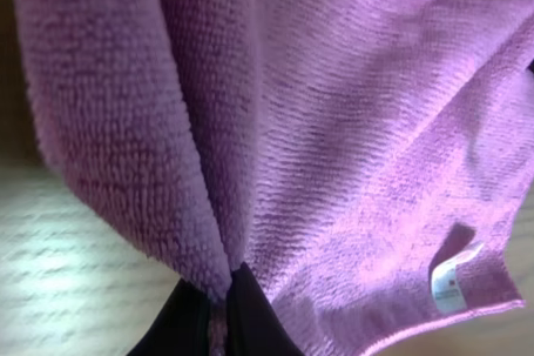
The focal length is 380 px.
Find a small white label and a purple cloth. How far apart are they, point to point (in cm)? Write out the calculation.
Small white label: pixel (444, 284), depth ~ 19.1 cm
Purple cloth: pixel (301, 120), depth ~ 12.6 cm
Difference across the image ~ 11.8 cm
Depth difference = 19.1 - 12.6 = 6.5 cm
Straight-line distance = sqrt(difference across the image**2 + depth difference**2) = sqrt(11.8**2 + 6.5**2) = 13.5 cm
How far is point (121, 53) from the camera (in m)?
0.078
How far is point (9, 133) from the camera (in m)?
0.096
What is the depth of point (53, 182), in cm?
10.4
